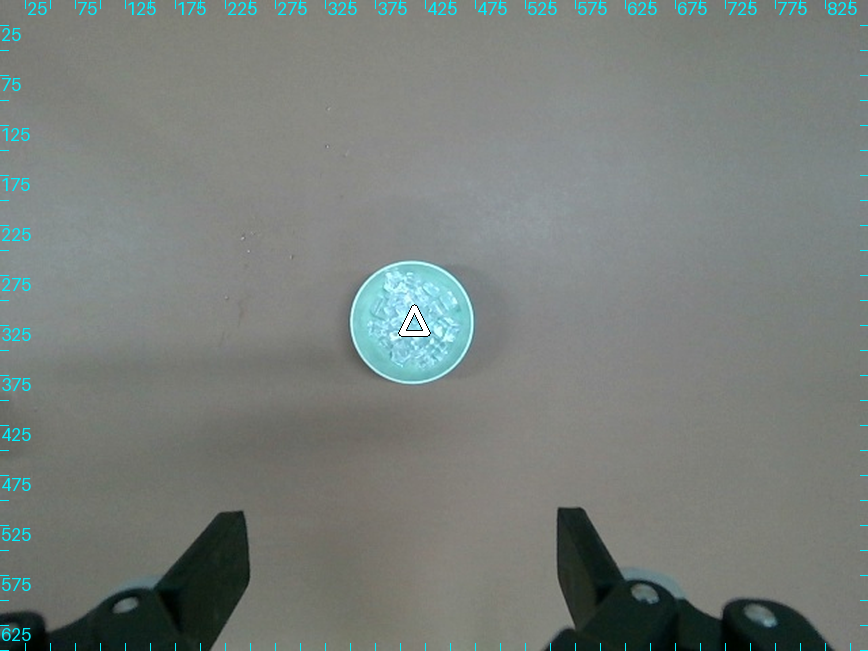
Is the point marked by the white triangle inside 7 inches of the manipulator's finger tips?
no
